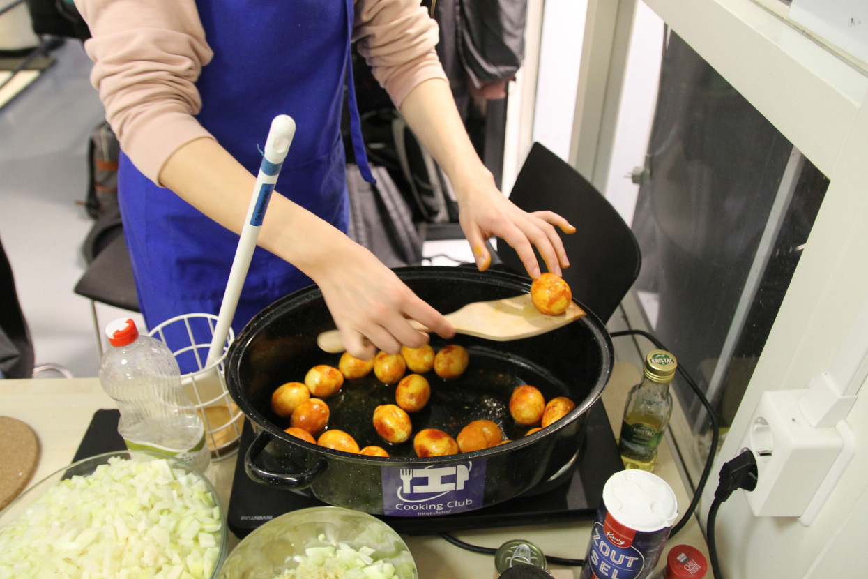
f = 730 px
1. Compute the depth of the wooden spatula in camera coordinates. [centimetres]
74.6
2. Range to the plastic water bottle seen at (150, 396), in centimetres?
70.5
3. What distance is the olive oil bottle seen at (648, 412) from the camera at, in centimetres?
72.3
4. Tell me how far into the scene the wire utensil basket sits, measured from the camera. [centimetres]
77.0
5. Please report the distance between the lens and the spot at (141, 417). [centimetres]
71.5
